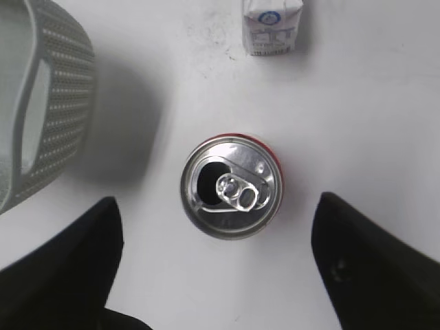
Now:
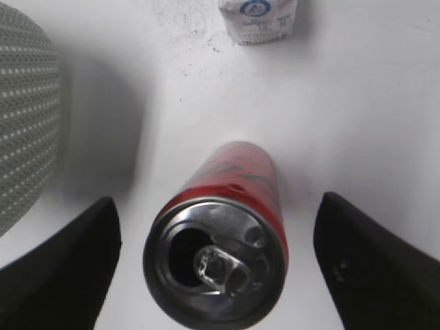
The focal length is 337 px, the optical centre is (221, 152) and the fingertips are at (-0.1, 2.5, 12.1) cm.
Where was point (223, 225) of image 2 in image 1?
[239, 159]
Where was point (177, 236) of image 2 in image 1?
[204, 169]
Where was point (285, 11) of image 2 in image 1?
[291, 23]
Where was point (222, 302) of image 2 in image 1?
[233, 218]
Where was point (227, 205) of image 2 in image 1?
[243, 146]
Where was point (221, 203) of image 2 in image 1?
[238, 143]
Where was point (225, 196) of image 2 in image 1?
[241, 137]
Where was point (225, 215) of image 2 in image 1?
[241, 152]
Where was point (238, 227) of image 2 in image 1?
[250, 162]
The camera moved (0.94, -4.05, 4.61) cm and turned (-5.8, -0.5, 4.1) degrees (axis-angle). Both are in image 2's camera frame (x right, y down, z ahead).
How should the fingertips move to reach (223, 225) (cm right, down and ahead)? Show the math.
In image 1: (239, 159)
Lens distortion: small
Corrected for the turn = (239, 159) rotated by (5.8, 0.5, -4.1) degrees = (241, 123)
Parallax in y = 123 - 225 = -102 px
Pixels from centre = 123 - 152 = -29 px
Depth = (focal length × move down - pixels from centre × move ahead) / parallax = (337 × (-4.05) - (-29) × 4.61) / (-102) = (-1364.85 - (-133.69)) / (-102) = -1231.16 / (-102) = 12.1 cm
Right of the camera = (x - centre x) × depth / focal length = (223 - 221) × 12.1 / 337 = 0.1 cm
Down from the camera = (y - centre y) × depth / focal length = (225 - 152) × 12.1 / 337 = 2.6 cm
Offset = (right, down, depth) - fingertips = (0.1, 2.6, 12.1) - (-0.1, 2.5, 12.1) = (0.2, 0.1, 0.0) cm
Between the fingers? yes
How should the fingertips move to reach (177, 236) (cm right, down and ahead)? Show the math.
In image 1: (204, 169)
Lens distortion: small
Corrected for the turn = (204, 169) rotated by (5.8, 0.5, -4.1) degrees = (207, 136)
Parallax in y = 136 - 236 = -100 px
Pixels from centre = 136 - 152 = -16 px
Depth = (focal length × move down - pixels from centre × move ahead) / parallax = (337 × (-4.05) - (-16) × 4.61) / (-100) = (-1364.85 - (-73.76)) / (-100) = -1291.09 / (-100) = 12.9 cm
Right of the camera = (x - centre x) × depth / focal length = (177 - 221) × 12.9 / 337 = -1.7 cm
Down from the camera = (y - centre y) × depth / focal length = (236 - 152) × 12.9 / 337 = 3.2 cm
Offset = (right, down, depth) - fingertips = (-1.7, 3.2, 12.9) - (-0.1, 2.5, 12.1) = (-1.6, 0.7, 0.8) cm
Between the fingers? yes
